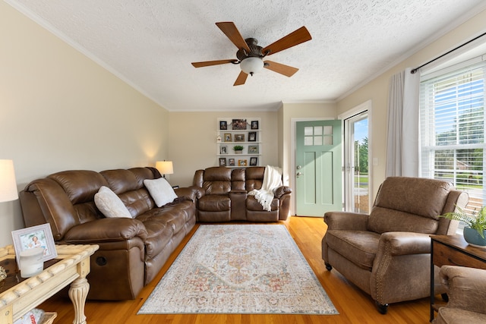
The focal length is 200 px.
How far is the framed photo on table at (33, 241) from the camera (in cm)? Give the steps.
Edge pixels: (14, 249), (54, 240)
Actual size ≈ 24.2 cm
Size in the image = √((54 − 14)² + (249 − 240)²) = 41 px
Distance from the camera = focal length × actual size ÷ size in the image = 200 × 24.2 ÷ 41 = 118.0 cm
